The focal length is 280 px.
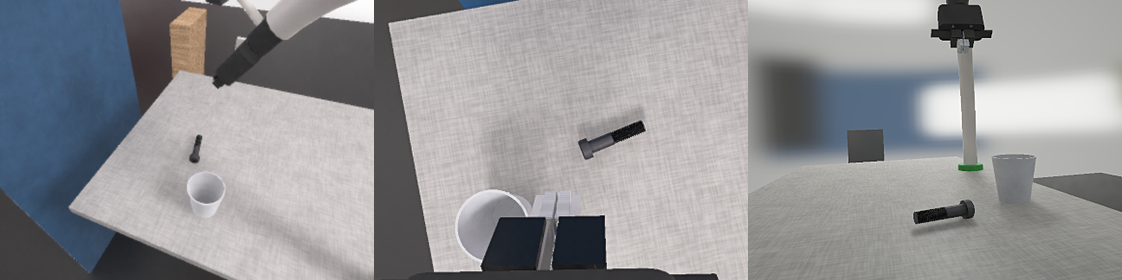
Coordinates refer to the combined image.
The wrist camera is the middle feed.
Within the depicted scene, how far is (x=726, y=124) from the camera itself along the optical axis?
415 mm

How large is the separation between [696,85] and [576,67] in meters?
0.19

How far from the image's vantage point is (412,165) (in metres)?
1.45

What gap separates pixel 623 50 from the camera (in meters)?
0.45

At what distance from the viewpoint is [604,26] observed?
1.485ft

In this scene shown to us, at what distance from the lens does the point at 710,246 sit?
1.296 feet

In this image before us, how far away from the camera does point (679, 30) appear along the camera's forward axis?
0.44 m

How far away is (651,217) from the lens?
16.14 inches

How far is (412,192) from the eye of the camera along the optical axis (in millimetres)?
1432

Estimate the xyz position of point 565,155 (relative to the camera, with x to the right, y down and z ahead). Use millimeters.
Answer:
(9, 24, 435)

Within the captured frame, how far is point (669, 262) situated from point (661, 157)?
0.16m

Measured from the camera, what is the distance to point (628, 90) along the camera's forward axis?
1.434 feet

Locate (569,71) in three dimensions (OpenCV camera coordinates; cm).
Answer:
(1.6, -10.4, 45.0)

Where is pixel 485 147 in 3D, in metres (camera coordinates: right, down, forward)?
(-0.112, 0.013, 0.449)
